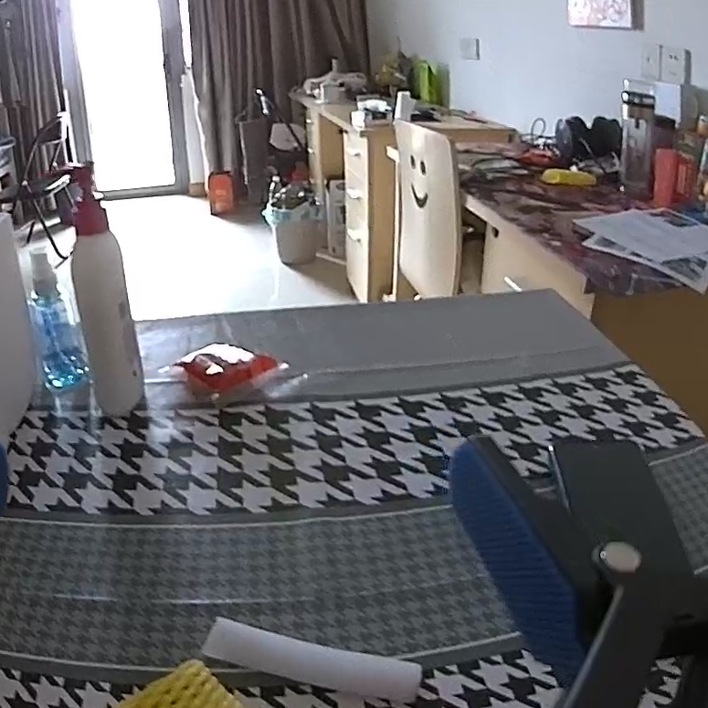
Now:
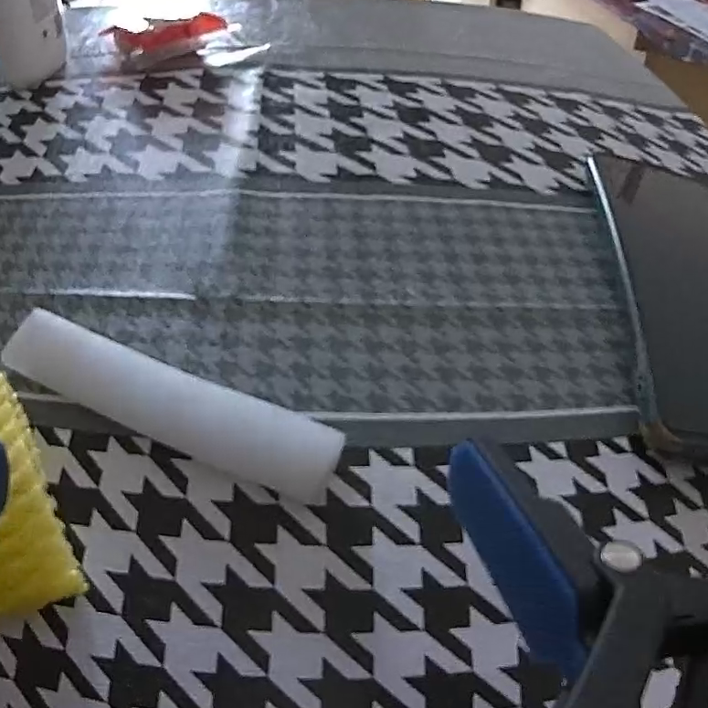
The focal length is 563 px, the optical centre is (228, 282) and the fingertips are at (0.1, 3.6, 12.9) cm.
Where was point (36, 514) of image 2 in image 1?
out of view
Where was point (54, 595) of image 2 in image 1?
out of view
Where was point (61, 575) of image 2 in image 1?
out of view
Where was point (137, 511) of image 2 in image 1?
out of view
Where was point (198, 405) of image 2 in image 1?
[338, 664]
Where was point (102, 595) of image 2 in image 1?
out of view
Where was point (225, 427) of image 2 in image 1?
[355, 673]
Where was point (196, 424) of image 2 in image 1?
[339, 674]
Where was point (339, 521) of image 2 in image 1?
[423, 707]
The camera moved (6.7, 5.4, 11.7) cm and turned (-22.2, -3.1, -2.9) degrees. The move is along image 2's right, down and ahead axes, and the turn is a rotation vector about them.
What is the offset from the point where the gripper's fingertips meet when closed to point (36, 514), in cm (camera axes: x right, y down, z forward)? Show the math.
Match in image 1: out of view, so can't triangulate
Depth by eye ≈ 12.0 cm
Right of the camera ≈ -4.6 cm
Down from the camera ≈ 5.5 cm
Offset = (right, down, depth) - fingertips = (-4.6, 5.5, 12.0) - (0.1, 3.6, 12.9) = (-4.7, 1.9, -0.9) cm
Would the fingertips close on that exact spot? maybe
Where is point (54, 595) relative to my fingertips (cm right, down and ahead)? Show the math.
Match in image 1: out of view, so can't triangulate
Depth by eye ≈ 11.5 cm
Right of the camera ≈ -4.2 cm
Down from the camera ≈ 7.5 cm
Offset = (right, down, depth) - fingertips = (-4.2, 7.5, 11.5) - (0.1, 3.6, 12.9) = (-4.3, 3.9, -1.4) cm
Would the fingertips close on that exact spot? no
